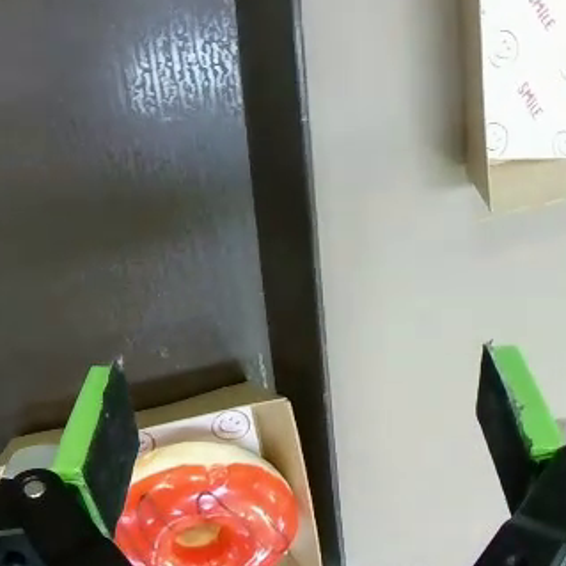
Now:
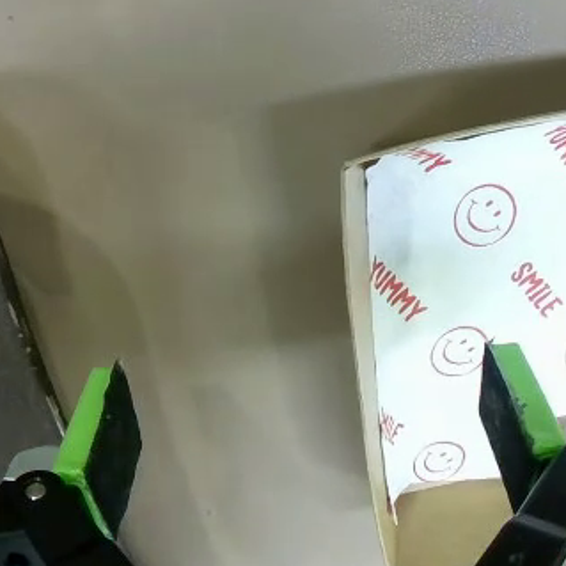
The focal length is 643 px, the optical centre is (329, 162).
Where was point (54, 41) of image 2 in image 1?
out of view
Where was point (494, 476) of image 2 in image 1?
[525, 162]
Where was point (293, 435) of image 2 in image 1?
[405, 108]
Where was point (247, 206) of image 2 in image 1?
out of view
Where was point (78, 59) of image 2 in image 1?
out of view
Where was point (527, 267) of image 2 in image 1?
out of view
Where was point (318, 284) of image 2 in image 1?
out of view
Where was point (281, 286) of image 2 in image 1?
out of view
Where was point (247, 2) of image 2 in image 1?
out of view
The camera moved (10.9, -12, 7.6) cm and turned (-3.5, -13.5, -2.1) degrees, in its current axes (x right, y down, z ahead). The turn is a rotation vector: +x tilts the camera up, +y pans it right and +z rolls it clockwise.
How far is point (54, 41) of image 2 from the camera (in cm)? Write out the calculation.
In image 1: out of view, so can't triangulate
Estimated depth ≈ 14.1 cm
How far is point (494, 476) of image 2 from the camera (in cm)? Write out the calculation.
In image 1: (525, 162)
Lens distortion: too large to triangulate
Estimated depth ≈ 19.7 cm
